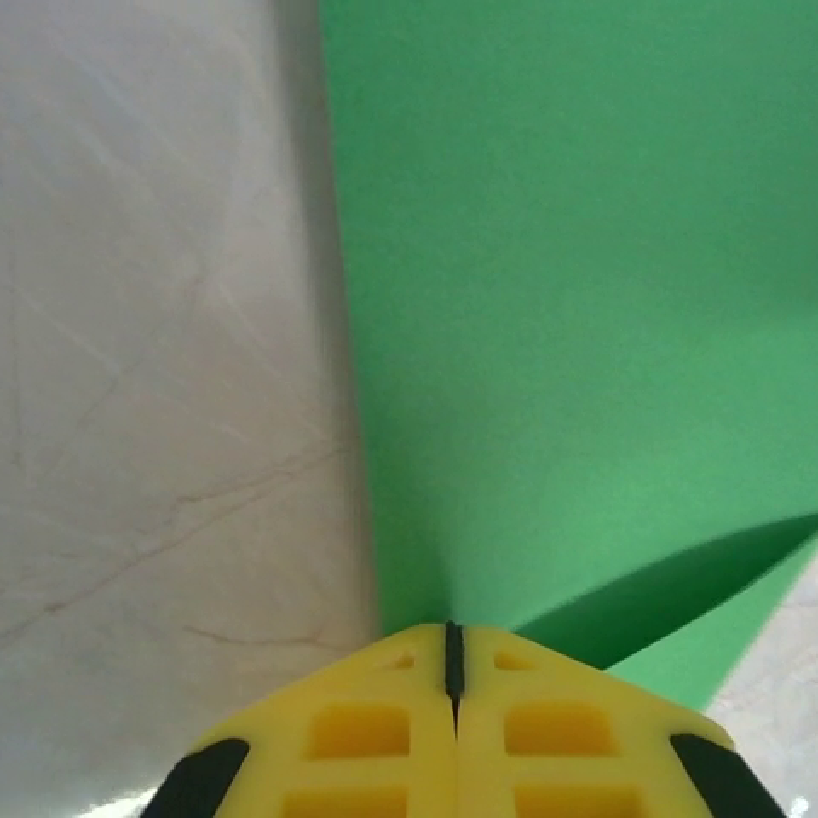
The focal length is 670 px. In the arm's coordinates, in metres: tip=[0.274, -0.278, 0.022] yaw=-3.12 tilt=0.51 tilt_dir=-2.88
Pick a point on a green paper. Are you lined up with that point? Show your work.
Green paper: pixel (609, 203)
Where the gripper would land: (433, 636)
Gap right in the image ≈ 0.026 m
Gap up in the image ≈ 0.060 m
Image right, in the arm's axes = (cos(yaw), sin(yaw)) = (cos(-3.12), sin(-3.12)) = (-1.000, -0.022)
Image up, in the arm's axes = (-sin(yaw), cos(yaw)) = (0.022, -1.000)
Move = gap right * image right + gap up * image up = 0.026 * (-1.000, -0.022) + 0.060 * (0.022, -1.000) = (-0.025, -0.061) m
New position = tip + move = (0.274, -0.278) + (-0.025, -0.061) = (0.249, -0.339) m
Length of the move = sqrt((-0.025)^2 + (-0.061)^2) = 0.066 m
Lined up (within 0.02 m)? 0.066 >= 0.02, so no
